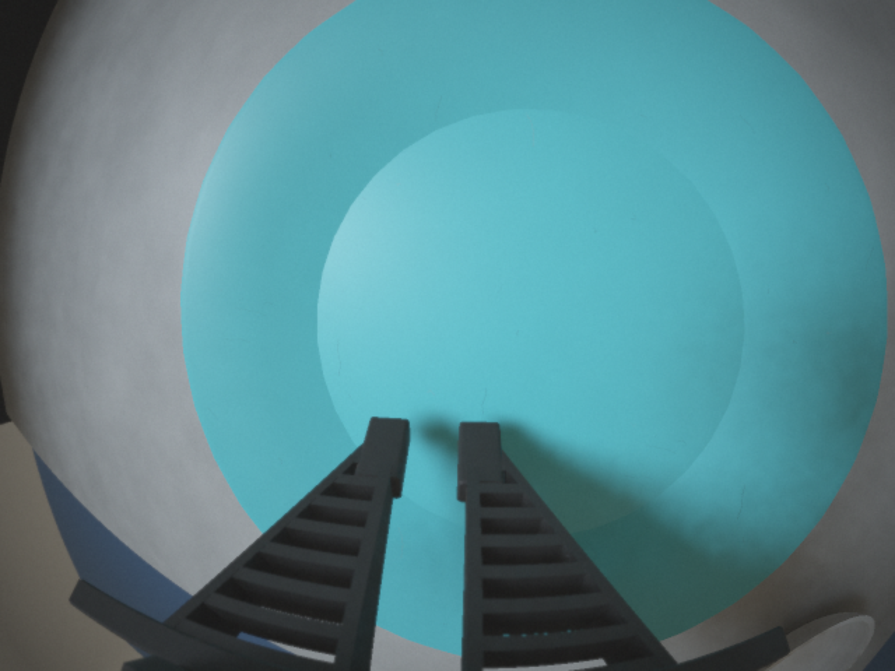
[request] Please tell me if, in the camera image, the end effector must shift up or down to be aimed at the plate at <543, 288>. Use a full sentence.
[reply] In the gripper's camera frame, the direction toward the plate at <543, 288> is up.
[request] Quick one: depth of the spot at pixel <674, 295> in mm? Roughly is fine. Use a full sentence.
[reply] From where the picture was taken, the spot at pixel <674, 295> is about 81 millimeters away.
[request] If I'm the end effector, what's the offset to the spot at pixel <421, 334> from my fingertips in mm? Roughly is fine. Use a full sentence.
[reply] The hand-frame displacement from the fingertips to the spot at pixel <421, 334> is 4 millimeters left, 17 millimeters up and 16 millimeters forward.
[request] how much to nudge the hand left or right for the plate at <543, 288>
(Unit: mm) Roughly is fine. Use a full sentence.
[reply] The arm's lateral step to align the jaws with the plate at <543, 288> is 25 millimeters right.
